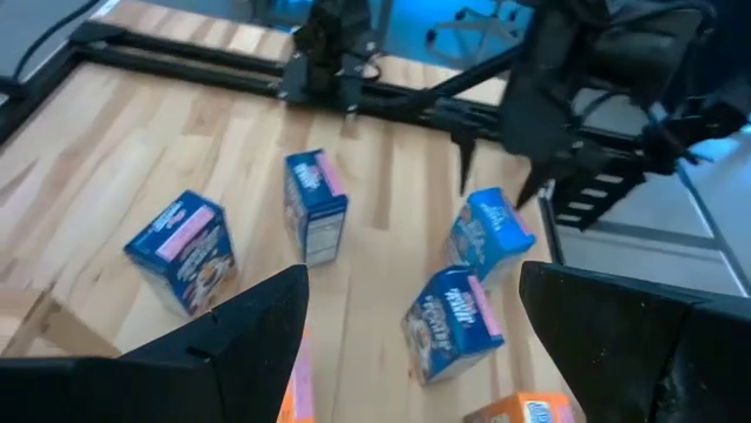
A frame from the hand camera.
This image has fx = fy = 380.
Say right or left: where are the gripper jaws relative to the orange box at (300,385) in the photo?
Right

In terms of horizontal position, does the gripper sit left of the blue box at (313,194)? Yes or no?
No

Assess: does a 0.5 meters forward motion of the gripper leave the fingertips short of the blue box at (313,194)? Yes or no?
No

